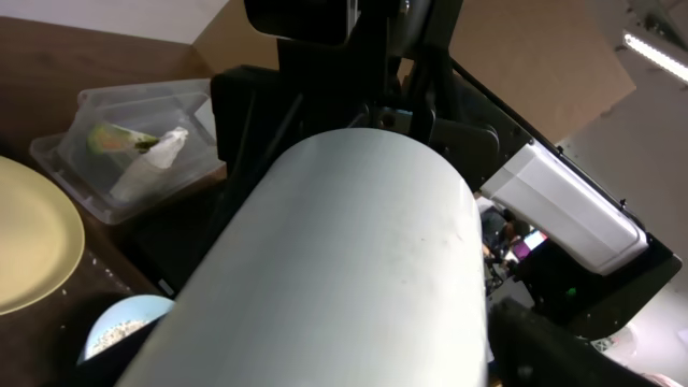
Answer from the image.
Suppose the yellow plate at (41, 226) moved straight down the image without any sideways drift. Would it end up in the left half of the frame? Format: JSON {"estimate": "yes"}
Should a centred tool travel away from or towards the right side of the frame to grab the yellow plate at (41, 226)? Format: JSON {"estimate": "away from"}
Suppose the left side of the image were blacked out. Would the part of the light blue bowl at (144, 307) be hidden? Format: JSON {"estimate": "yes"}
